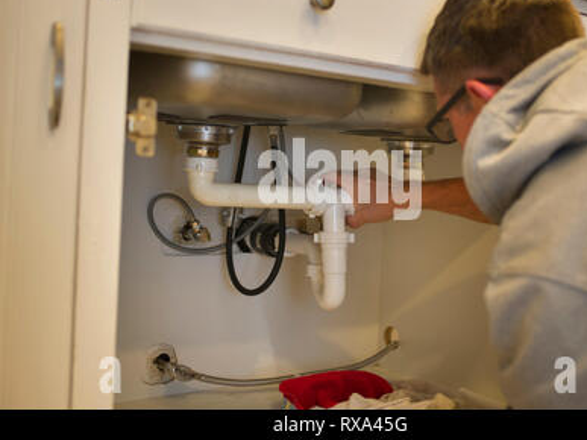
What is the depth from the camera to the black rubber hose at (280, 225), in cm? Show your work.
Edges: (250, 126), (235, 289)
Actual span across the line of sight: about 30.6 cm
Apparent span = sqrt((250 - 235)^2 + (289 - 126)^2) = 164 px
Focal length: about 590 px
Depth = focal length * actual span / apparent span = 590 * 30.6 / 164 = 110.1 cm
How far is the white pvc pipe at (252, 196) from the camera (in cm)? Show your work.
Edges: (186, 158), (345, 296)
Actual span across the line of sight: about 35.2 cm
Apparent span = sqrt((345 - 186)^2 + (296 - 158)^2) = 211 px
Depth = focal length * actual span / apparent span = 590 * 35.2 / 211 = 98.4 cm
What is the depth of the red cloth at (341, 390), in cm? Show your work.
Edges: (283, 398), (385, 379)
Actual span across the line of sight: about 18.5 cm
Apparent span = sqrt((385 - 283)^2 + (398 - 379)^2) = 104 px
Depth = focal length * actual span / apparent span = 590 * 18.5 / 104 = 105.0 cm
